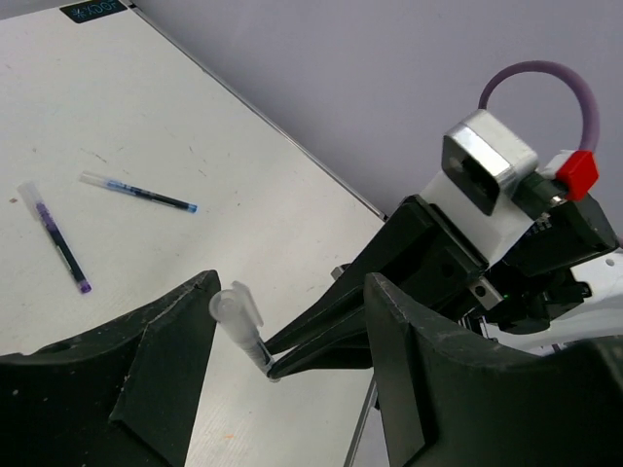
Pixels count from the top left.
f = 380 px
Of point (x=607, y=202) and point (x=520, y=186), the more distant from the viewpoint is point (x=607, y=202).
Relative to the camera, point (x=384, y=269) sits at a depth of 22.0cm.
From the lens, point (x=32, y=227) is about 40.4cm away.
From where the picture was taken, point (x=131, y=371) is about 7.9cm away.
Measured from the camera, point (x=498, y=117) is 57.4cm away.
